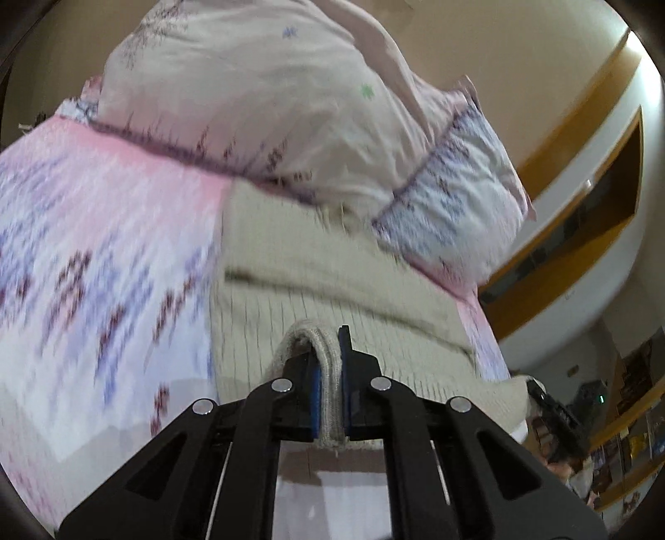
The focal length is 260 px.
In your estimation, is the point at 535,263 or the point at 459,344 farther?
the point at 535,263

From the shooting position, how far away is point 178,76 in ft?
0.633

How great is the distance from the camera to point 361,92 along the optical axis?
27.5cm

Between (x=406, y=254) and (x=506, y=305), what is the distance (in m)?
1.480

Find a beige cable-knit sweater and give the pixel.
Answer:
[333, 287]

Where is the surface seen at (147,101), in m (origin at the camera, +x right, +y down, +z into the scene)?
(-0.219, -0.203, 0.197)

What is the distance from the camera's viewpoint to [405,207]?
463mm

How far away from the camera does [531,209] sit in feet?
1.888

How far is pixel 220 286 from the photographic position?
201 millimetres

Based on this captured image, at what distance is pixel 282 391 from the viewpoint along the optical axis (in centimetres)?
7.4

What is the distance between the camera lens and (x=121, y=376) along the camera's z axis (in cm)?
11.6

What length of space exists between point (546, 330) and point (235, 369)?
122.39 inches

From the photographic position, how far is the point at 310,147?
30.5 cm

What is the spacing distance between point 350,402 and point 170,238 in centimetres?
21.9

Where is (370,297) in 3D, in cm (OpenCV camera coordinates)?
(5.4, 3.6, 34.6)

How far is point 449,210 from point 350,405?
48.0 centimetres

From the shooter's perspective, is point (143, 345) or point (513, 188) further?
point (513, 188)

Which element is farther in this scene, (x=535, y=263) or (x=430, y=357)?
(x=535, y=263)
